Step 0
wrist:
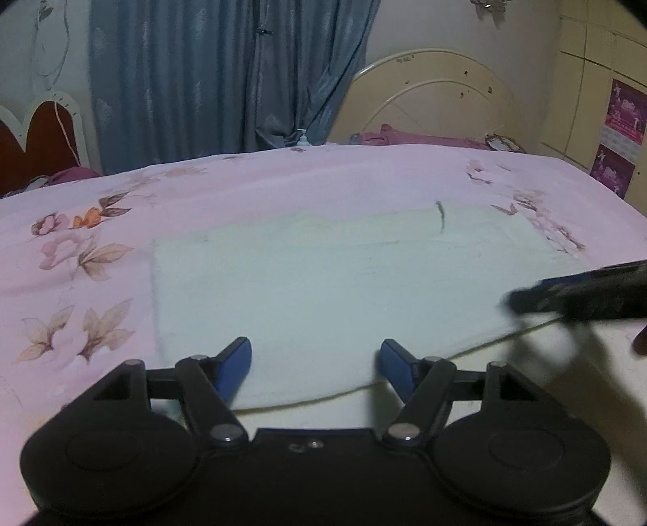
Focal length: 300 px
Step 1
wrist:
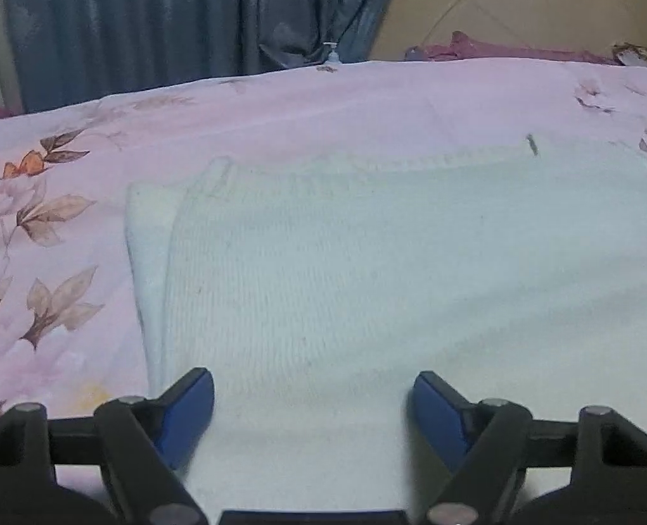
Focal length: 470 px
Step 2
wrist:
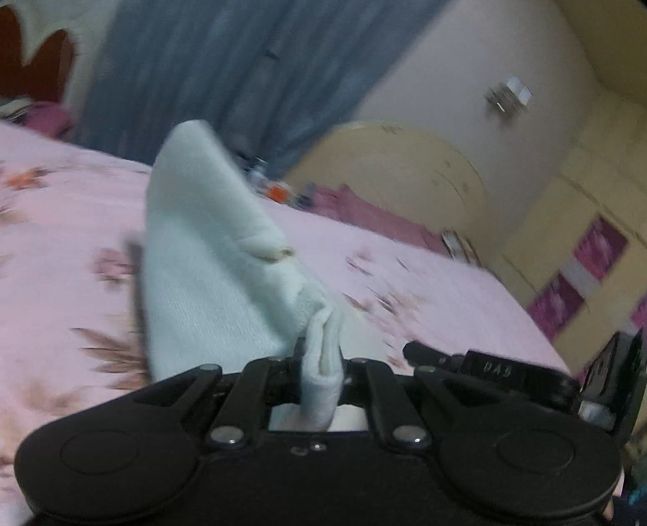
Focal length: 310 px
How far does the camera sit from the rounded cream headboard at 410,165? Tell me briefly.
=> Looks like 178.5 centimeters.
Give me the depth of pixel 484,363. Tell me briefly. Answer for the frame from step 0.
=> Around 15.5 centimeters.
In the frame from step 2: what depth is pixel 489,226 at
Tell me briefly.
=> Around 227.4 centimeters.
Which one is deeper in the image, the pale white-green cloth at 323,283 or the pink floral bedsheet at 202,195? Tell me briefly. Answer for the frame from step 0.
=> That would be the pink floral bedsheet.
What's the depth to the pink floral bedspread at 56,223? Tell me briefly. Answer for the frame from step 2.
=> It's 25.3 centimeters away.
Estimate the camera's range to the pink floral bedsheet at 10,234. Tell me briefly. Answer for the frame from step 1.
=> The pink floral bedsheet at 10,234 sits about 23.7 centimeters away.
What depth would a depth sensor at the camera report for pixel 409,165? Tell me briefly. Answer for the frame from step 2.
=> Roughly 178.3 centimeters.
